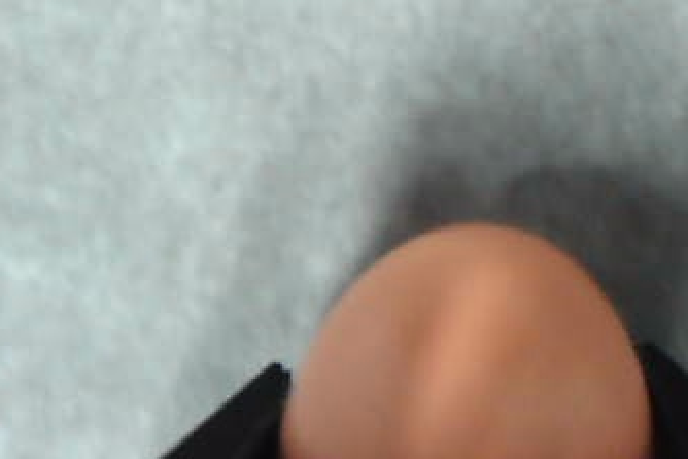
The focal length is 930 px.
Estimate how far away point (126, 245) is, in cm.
13.7
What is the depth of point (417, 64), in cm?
12.9
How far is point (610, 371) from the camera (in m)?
0.094
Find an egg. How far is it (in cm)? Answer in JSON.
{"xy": [466, 427], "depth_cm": 8.6}
